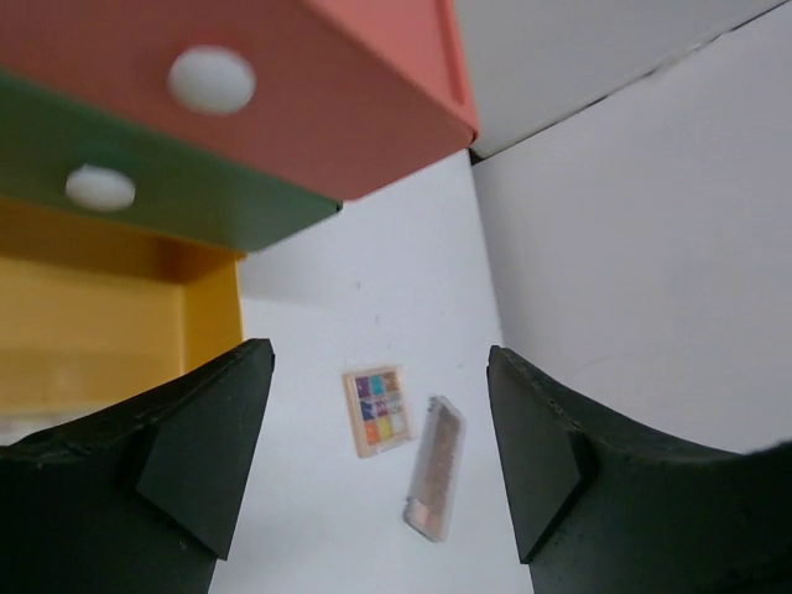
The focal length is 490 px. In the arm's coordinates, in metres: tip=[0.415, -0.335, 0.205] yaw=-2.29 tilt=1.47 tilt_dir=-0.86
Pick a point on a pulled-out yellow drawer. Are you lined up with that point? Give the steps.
Pulled-out yellow drawer: pixel (99, 322)
Where the gripper would land if lowered straight down: (93, 440)
Offset right in the picture: about -0.016 m
Offset up in the picture: about 0.061 m
Picture right, in the arm's axes = (cos(yaw), sin(yaw)) = (cos(-2.29), sin(-2.29)) = (-0.659, -0.752)
Picture up, in the arm's axes = (-sin(yaw), cos(yaw)) = (0.752, -0.659)
Move = offset right * picture right + offset up * picture up = -0.016 * (-0.659, -0.752) + 0.061 * (0.752, -0.659) = (0.056, -0.028) m
Target = tip + move = (0.415, -0.335) + (0.056, -0.028) = (0.471, -0.363) m
Length of the move = sqrt(0.056^2 + (-0.028)^2) = 0.063 m
Lined up (within 0.02 m)? 0.063 >= 0.02, so no
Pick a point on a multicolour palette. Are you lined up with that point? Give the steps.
Multicolour palette: pixel (378, 411)
Where the gripper would land if lowered straight down: (93, 440)
Offset right in the picture: about 0.219 m
Offset up in the picture: about 0.068 m
Picture right, in the arm's axes = (cos(yaw), sin(yaw)) = (cos(-2.29), sin(-2.29)) = (-0.659, -0.752)
Picture up, in the arm's axes = (-sin(yaw), cos(yaw)) = (0.752, -0.659)
Move = offset right * picture right + offset up * picture up = 0.219 * (-0.659, -0.752) + 0.068 * (0.752, -0.659) = (-0.093, -0.210) m
Target = tip + move = (0.415, -0.335) + (-0.093, -0.210) = (0.322, -0.545) m
Length of the move = sqrt((-0.093)^2 + (-0.210)^2) = 0.230 m
Lined up (within 0.02 m)? 0.230 >= 0.02, so no
